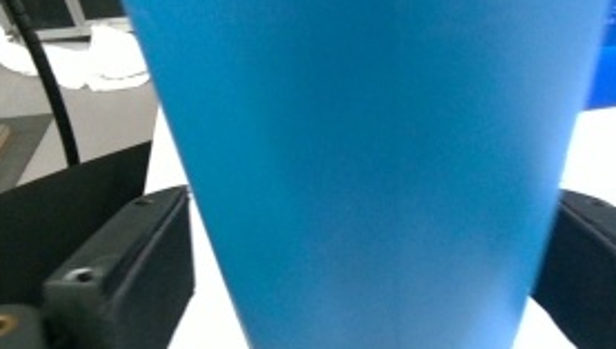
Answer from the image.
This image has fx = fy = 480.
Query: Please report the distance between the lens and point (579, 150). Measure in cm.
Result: 26.4 cm
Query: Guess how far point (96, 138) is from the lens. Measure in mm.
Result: 1673 mm
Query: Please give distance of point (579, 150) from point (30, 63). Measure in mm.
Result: 2185 mm
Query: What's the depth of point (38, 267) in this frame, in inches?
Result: 13.1 in
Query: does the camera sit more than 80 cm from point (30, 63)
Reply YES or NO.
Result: YES
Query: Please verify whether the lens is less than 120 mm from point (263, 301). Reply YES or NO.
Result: YES
